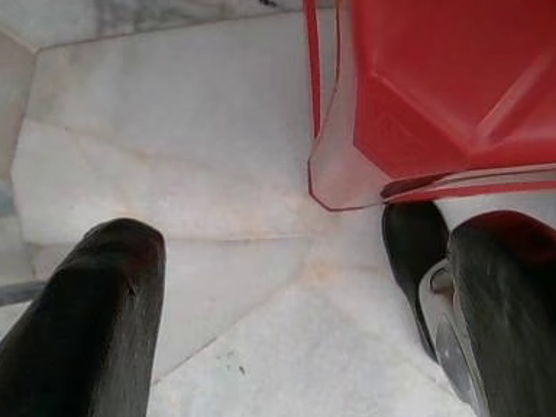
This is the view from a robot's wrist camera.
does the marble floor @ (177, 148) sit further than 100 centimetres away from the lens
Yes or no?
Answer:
no
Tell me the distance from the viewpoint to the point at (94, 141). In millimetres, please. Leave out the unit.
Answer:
649
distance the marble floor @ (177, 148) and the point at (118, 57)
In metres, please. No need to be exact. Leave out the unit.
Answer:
0.12
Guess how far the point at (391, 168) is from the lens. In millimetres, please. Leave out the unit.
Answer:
240
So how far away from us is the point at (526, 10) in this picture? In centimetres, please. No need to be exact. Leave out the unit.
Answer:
17
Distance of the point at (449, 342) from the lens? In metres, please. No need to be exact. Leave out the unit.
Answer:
0.48
